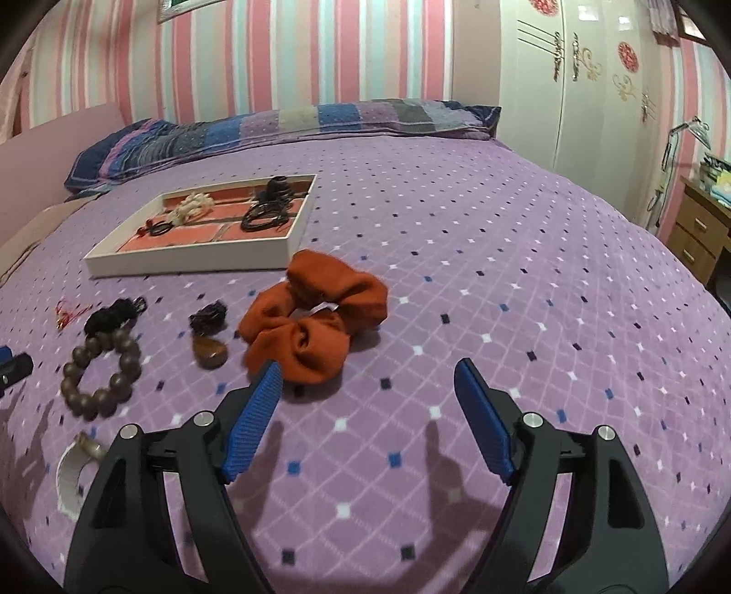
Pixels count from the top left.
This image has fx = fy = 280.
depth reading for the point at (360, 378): 17 cm
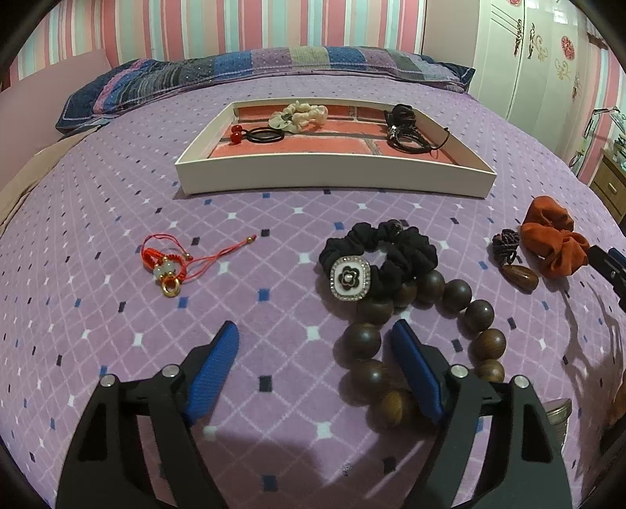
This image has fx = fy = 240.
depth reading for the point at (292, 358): 11 cm
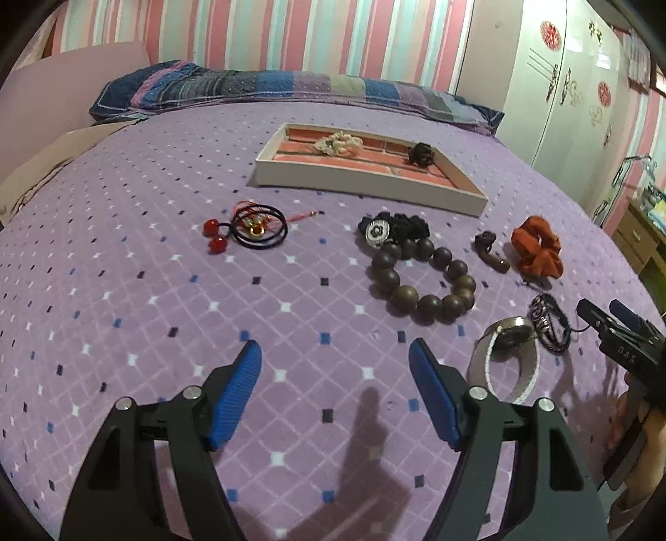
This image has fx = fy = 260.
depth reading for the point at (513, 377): 15 cm
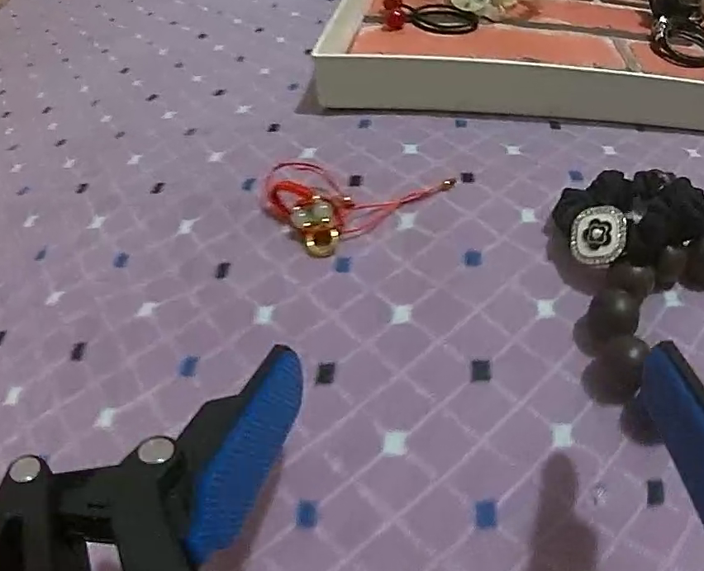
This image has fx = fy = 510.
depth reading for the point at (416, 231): 21 cm
